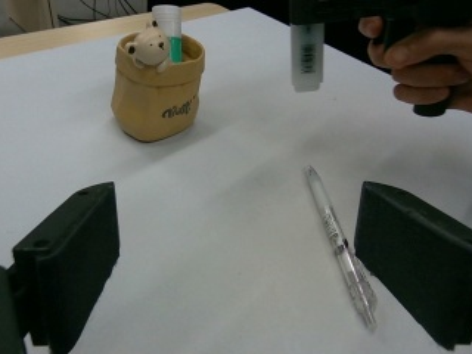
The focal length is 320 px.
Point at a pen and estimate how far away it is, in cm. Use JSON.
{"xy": [338, 244], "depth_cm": 24.8}
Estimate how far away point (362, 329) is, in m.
0.212
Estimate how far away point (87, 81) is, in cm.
36.2
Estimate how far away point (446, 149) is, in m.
0.386
